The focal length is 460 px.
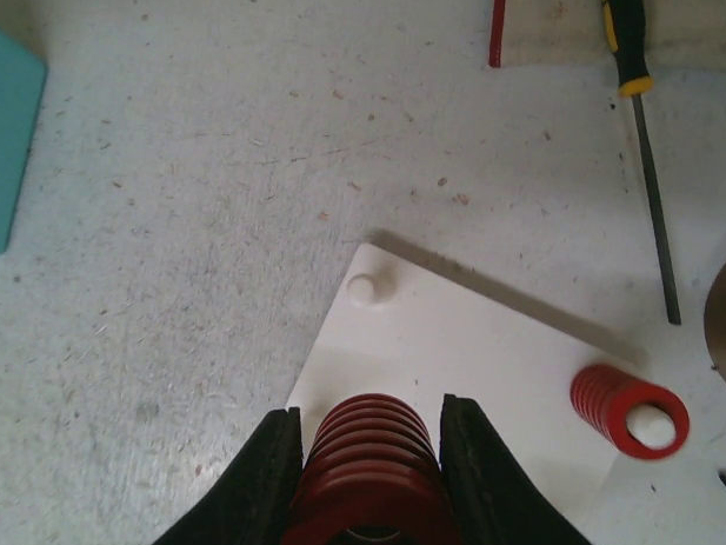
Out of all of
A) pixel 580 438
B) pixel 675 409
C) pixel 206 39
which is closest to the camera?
pixel 675 409

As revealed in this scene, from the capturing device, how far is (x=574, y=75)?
0.242 meters

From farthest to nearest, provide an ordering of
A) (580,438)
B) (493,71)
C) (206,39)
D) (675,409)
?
(206,39)
(493,71)
(580,438)
(675,409)

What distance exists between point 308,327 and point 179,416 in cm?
9.6

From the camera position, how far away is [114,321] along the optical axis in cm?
27.6

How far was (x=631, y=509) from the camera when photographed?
0.233 m

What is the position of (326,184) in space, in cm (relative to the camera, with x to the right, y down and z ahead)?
(-2.1, -5.0, 25.9)

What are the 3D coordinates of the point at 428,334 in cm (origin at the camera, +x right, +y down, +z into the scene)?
(3.4, 3.3, 24.0)

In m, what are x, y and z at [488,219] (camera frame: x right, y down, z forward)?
(0.068, -0.029, 0.247)

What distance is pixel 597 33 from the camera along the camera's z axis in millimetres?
226

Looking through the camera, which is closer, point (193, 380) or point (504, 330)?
point (504, 330)

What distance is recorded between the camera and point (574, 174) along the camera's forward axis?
0.791ft

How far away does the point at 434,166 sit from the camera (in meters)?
0.251

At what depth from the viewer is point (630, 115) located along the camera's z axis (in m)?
0.238

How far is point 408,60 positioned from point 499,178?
8.3 cm

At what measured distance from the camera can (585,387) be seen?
0.209 m

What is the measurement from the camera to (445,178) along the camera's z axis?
0.821ft

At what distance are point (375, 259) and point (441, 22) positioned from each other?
0.448ft

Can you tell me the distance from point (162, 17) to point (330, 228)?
16.6 centimetres

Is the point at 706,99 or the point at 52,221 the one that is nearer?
the point at 706,99

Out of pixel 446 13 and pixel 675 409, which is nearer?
pixel 675 409

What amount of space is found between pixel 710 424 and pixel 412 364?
0.152 meters
